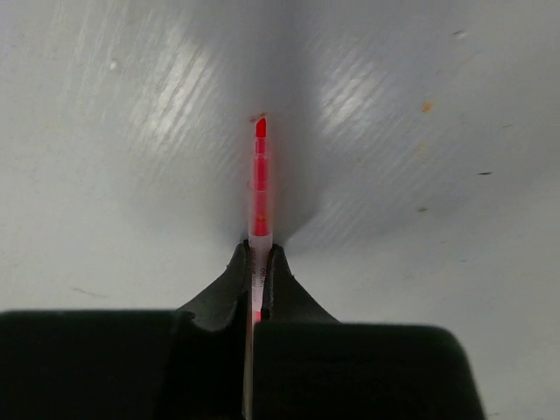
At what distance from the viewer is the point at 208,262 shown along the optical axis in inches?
6.26

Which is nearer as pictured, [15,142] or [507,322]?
[15,142]

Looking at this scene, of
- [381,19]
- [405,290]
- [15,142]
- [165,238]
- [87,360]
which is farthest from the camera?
[405,290]

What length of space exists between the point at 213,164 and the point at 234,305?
2.45 inches

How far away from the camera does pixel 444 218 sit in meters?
0.145

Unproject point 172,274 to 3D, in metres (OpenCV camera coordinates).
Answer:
(-0.051, 0.030, 0.164)

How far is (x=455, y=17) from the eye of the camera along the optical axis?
9.9 centimetres

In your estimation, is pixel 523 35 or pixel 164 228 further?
pixel 164 228

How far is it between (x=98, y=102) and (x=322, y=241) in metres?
0.101

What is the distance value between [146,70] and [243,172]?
0.155 ft

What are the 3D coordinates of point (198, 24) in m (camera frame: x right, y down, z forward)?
(-0.024, -0.055, 0.100)

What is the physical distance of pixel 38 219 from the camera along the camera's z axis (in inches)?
5.62

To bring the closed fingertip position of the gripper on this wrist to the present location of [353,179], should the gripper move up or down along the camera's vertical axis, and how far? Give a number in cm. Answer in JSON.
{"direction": "up", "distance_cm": 3.0}

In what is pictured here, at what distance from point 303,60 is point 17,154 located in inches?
4.28

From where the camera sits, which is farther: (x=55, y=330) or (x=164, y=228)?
(x=164, y=228)

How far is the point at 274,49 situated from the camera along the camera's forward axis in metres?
0.104

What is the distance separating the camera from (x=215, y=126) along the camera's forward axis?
11.9 centimetres

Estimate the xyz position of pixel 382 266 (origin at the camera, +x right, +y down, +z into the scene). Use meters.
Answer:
(0.049, 0.026, 0.162)

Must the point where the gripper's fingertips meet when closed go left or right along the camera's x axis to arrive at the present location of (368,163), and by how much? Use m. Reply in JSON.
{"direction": "right", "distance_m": 0.040}

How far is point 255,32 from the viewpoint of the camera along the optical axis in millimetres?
101

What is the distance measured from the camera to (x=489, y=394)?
243 mm

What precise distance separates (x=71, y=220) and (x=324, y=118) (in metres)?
0.112

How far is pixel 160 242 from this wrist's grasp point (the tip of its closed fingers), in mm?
47

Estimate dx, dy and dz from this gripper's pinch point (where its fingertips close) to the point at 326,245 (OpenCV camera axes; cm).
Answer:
(2.7, -0.3, 0.4)

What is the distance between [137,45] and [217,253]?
0.088 m

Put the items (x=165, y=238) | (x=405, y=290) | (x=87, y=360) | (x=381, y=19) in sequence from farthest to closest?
(x=405, y=290) > (x=165, y=238) > (x=381, y=19) > (x=87, y=360)

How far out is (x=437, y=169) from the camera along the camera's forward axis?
0.426ft
